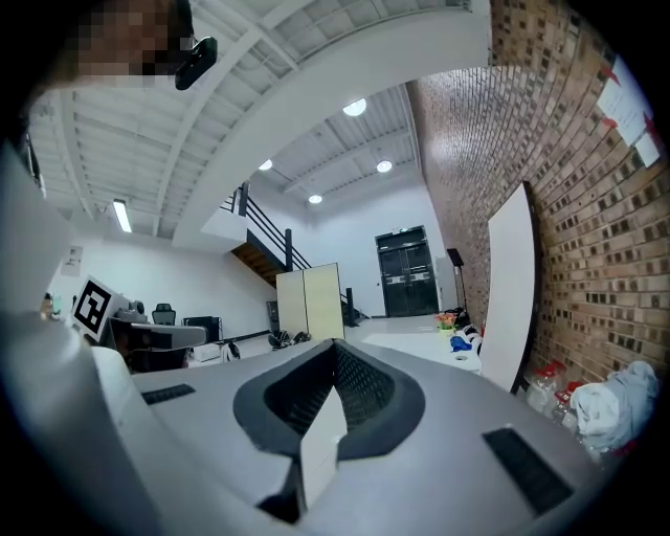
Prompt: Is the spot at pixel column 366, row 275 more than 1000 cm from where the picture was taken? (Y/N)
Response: N.

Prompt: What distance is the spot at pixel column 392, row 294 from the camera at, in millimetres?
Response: The spot at pixel column 392, row 294 sits 5776 mm from the camera.

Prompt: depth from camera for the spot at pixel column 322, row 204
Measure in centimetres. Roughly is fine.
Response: The depth of the spot at pixel column 322, row 204 is 750 cm.

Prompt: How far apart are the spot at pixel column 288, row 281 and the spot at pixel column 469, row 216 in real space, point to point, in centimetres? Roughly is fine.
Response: The distance of the spot at pixel column 288, row 281 from the spot at pixel column 469, row 216 is about 398 cm.

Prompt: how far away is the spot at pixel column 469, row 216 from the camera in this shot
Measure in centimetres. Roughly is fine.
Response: The spot at pixel column 469, row 216 has a depth from the camera of 206 cm.

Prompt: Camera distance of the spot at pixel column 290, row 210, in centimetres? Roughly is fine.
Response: The z-distance from the camera to the spot at pixel column 290, row 210 is 661 cm.

